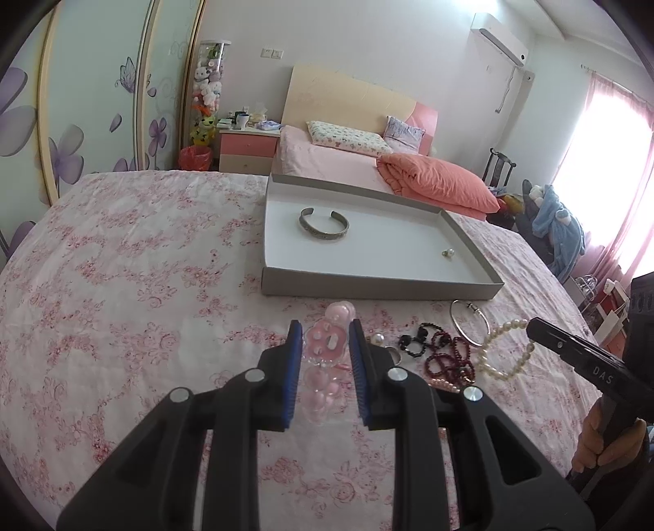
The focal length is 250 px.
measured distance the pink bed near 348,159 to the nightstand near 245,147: 31.5in.
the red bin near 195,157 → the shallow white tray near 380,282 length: 72.1in.
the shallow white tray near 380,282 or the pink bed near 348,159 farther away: The pink bed.
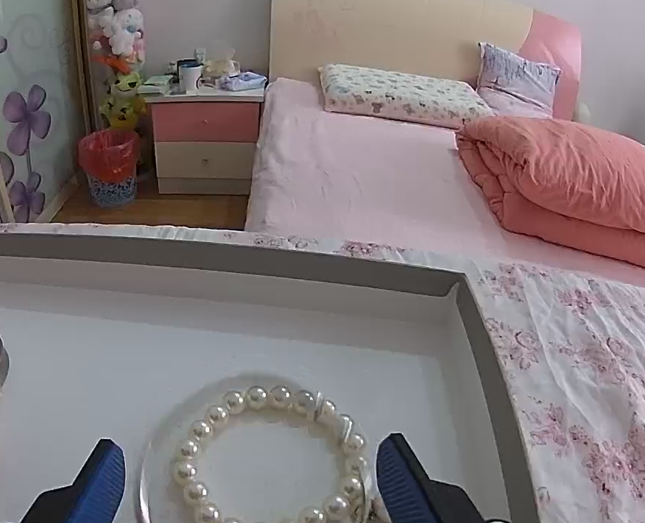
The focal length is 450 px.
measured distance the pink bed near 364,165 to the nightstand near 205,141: 33.1in.
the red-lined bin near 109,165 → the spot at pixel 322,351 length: 68.4in.
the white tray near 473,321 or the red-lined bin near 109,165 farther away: The red-lined bin.
